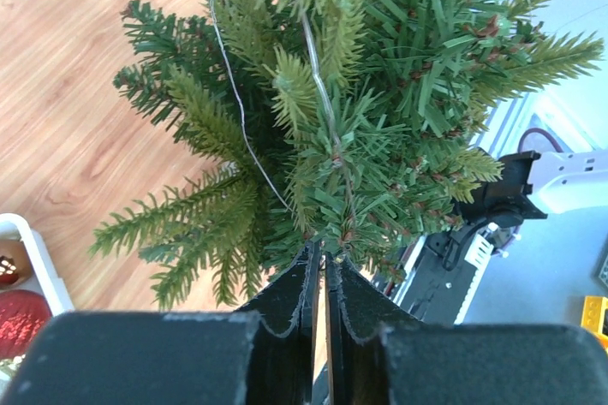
If the next step is backing off from the red ball at pixel [7, 321], which way, right or left in the camera image, should the gripper head? Answer in JSON.
=> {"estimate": "right"}
A box must be placed so both the gold ball at pixel [2, 268] and the tree are to its left in the image. Which one should it sit just beside, the tree or the gold ball at pixel [2, 268]? Answer in JSON.
=> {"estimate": "the tree"}
To put a marker next to the tree on the side farthest from the gold ball at pixel [2, 268], should it go on the left or right of the tree in the photo? Answer in JSON.
=> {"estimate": "right"}
If you slide a card upward over the picture from the bottom, which of the red ball at pixel [7, 321] or the tree disappears later? Answer in JSON.
=> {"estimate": "the tree"}
